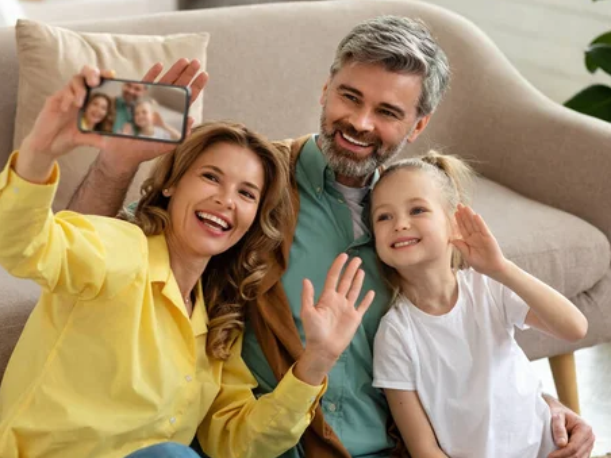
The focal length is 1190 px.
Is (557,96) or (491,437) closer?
(491,437)

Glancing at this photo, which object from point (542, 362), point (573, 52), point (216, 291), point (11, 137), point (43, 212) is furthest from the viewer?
point (573, 52)

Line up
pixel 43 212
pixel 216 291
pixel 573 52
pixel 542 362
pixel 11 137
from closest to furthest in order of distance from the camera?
pixel 43 212
pixel 216 291
pixel 11 137
pixel 542 362
pixel 573 52

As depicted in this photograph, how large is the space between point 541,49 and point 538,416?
9.69 feet

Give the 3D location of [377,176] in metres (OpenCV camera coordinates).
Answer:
(0.13, -0.09, 2.07)

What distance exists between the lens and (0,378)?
6.74ft

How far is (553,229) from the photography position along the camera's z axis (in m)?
2.53

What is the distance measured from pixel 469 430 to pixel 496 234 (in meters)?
0.66

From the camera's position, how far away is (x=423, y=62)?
2016 millimetres

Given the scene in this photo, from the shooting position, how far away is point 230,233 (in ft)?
5.83

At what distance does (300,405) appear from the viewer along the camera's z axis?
173 cm

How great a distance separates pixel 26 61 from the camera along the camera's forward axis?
2.49 meters

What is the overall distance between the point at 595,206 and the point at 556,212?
0.09 m

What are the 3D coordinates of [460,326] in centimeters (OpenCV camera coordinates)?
(25, 16, 193)

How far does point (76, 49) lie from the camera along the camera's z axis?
2519mm

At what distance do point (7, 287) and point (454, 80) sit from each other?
1323 mm

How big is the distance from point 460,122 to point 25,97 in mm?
1081

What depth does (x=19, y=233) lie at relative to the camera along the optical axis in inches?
56.6

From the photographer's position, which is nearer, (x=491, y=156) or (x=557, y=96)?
(x=491, y=156)

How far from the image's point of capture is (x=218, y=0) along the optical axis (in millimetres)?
5525

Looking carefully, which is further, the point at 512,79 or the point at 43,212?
the point at 512,79

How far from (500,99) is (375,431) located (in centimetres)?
121

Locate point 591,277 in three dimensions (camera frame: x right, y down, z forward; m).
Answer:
(0.61, 0.10, 2.54)
